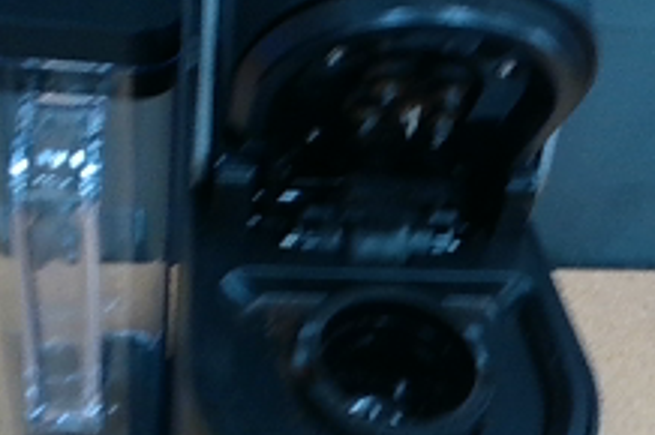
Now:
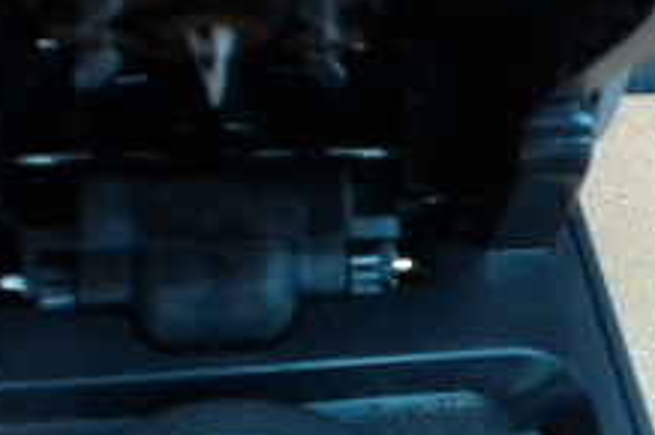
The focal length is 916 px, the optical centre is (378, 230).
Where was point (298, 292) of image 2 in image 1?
[411, 246]
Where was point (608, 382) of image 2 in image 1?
[548, 287]
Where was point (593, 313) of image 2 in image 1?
[540, 264]
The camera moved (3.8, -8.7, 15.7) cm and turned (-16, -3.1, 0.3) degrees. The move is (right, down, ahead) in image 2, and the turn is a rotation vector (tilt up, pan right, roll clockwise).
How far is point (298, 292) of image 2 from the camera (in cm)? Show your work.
Match in image 1: (411, 246)
Lens distortion: small
With the camera's turn undone = (411, 246) rotated by (16, 3.1, -0.3) degrees = (463, -16)
Shift in y = -16 − 292 = -308 px
Pixels from centre = -16 − 230 = -246 px
Depth = (focal length × move down − pixels from centre × move ahead) / shift = (916 × (-8.7) − (-246) × 15.7) / (-308) = (-7969.2 − (-3862.2)) / (-308) = -4107 / (-308) = 13.3 cm
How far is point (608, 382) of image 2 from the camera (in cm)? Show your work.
Match in image 1: (548, 287)
Lens distortion: small
With the camera's turn undone = (548, 287) rotated by (16, 3.1, -0.3) degrees = (604, 26)
Shift in y = 26 − 382 = -356 px
Pixels from centre = 26 − 230 = -204 px
Depth = (focal length × move down − pixels from centre × move ahead) / shift = (916 × (-8.7) − (-204) × 15.7) / (-356) = (-7969.2 − (-3202.8)) / (-356) = -4766.4 / (-356) = 13.4 cm
